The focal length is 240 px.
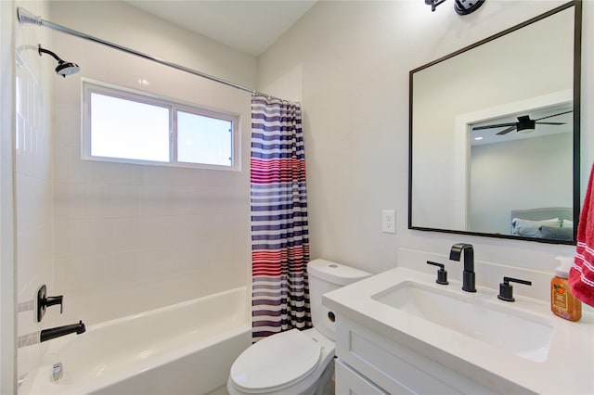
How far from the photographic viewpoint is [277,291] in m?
1.60

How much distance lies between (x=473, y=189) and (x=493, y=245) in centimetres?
23

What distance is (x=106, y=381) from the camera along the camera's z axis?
3.58 feet

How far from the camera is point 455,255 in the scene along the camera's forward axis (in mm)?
855

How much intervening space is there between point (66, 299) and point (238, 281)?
1189mm

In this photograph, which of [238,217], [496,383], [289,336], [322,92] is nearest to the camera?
[496,383]

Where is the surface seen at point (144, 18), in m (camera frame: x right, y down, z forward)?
(-1.15, -1.35, 1.77)

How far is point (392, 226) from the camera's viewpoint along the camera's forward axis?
126 centimetres

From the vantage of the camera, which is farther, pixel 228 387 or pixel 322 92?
pixel 322 92

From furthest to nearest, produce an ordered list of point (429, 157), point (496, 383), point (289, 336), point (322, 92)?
point (322, 92) > point (289, 336) > point (429, 157) > point (496, 383)

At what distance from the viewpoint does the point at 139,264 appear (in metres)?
1.75

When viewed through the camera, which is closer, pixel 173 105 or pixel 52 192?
pixel 52 192

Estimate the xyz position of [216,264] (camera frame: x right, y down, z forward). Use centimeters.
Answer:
(-72, 60, 211)

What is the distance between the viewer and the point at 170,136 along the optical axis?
77.3 inches

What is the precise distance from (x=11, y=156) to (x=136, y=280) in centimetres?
127

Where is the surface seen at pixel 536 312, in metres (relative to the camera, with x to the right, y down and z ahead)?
(0.76, 0.36, 0.74)

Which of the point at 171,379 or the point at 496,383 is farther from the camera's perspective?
the point at 171,379

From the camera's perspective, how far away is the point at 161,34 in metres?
1.85

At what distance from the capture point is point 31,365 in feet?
3.25

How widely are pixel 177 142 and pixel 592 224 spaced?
229 cm

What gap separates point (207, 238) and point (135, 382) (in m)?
1.06

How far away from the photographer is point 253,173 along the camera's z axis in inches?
64.0

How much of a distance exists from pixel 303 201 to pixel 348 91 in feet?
2.62
